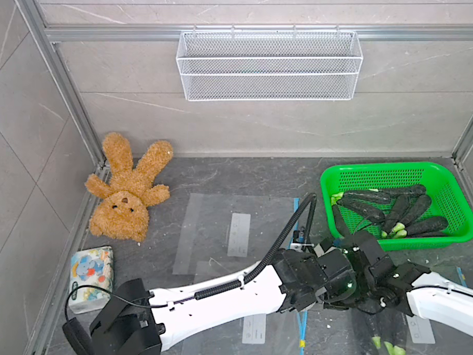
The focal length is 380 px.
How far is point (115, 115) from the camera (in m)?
1.145
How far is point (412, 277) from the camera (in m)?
0.623
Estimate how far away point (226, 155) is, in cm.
123.5
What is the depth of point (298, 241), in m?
0.728
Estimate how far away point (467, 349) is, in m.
0.850
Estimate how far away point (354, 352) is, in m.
0.829
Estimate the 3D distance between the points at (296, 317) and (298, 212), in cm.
29.8
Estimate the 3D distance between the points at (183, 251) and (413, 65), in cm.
79.8
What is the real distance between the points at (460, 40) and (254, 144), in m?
0.645
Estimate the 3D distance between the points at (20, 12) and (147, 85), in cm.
32.4
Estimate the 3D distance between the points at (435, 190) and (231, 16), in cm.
73.8
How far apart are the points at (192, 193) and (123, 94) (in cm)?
34.5
